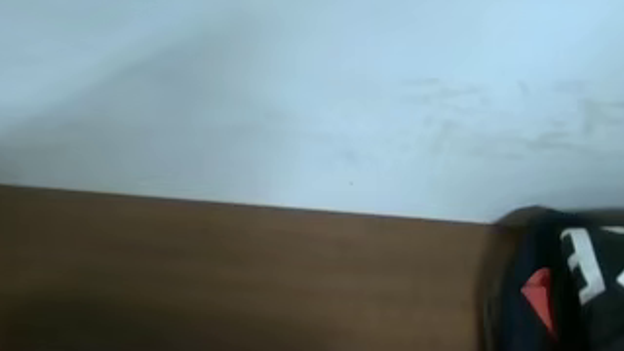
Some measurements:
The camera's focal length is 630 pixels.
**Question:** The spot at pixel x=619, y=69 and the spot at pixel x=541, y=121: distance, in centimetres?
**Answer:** roughly 8.4 centimetres

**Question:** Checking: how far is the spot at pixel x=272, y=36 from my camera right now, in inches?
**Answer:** Somewhere near 22.6 inches.

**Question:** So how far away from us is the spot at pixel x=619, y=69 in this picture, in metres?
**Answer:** 0.539 metres from the camera.

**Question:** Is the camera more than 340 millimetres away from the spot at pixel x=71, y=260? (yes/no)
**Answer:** Yes

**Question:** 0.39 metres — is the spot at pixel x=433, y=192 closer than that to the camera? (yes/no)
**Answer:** No

